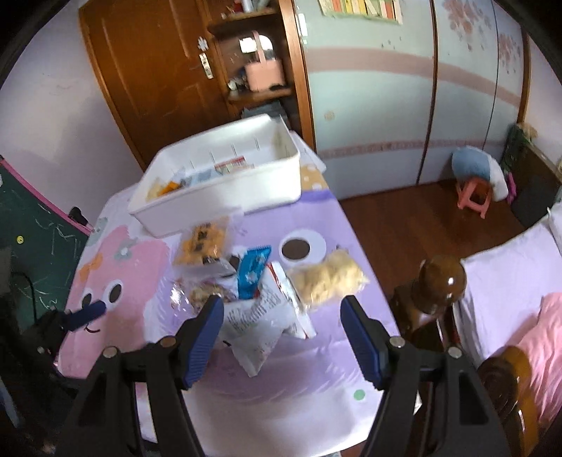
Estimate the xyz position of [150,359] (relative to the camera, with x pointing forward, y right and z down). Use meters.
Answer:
(0.061, -0.049, 0.044)

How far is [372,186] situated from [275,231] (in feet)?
3.724

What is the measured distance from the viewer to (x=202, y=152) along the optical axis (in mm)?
483

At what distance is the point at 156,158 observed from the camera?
0.427 metres

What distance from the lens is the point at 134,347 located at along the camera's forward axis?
0.242m

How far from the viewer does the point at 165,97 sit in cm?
109.7

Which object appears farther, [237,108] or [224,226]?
[237,108]

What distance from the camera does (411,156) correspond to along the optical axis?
42.81 inches

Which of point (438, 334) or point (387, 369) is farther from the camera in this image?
point (438, 334)

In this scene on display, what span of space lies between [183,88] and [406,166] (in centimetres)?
158.3

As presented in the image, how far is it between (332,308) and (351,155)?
3.375ft

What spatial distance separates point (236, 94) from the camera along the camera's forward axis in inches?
35.90

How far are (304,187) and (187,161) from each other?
12.73 inches

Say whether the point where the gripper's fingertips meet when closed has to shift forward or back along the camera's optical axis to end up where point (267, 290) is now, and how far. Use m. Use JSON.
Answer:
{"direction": "forward", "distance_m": 0.080}

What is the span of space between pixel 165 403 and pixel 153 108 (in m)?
1.741

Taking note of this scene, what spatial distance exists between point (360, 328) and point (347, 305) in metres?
0.018

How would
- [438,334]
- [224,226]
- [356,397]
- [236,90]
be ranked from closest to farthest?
[356,397] → [224,226] → [438,334] → [236,90]

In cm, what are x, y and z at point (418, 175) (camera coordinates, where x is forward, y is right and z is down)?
(121.4, 93.9, -45.7)

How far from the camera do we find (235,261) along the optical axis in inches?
12.16

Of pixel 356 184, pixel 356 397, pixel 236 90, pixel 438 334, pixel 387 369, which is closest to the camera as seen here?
pixel 387 369

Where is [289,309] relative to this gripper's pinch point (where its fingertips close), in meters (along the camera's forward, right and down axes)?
(0.072, 0.006, 0.028)

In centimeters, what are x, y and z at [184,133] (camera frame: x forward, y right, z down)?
(135.1, -73.4, -82.4)

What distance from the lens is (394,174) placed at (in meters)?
1.188

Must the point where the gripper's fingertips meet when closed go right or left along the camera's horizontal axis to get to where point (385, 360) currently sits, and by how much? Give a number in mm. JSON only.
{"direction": "right", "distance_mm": 38}

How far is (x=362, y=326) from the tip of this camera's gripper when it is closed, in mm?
57

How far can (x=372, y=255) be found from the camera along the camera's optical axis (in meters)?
1.042

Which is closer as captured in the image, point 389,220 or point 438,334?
point 438,334
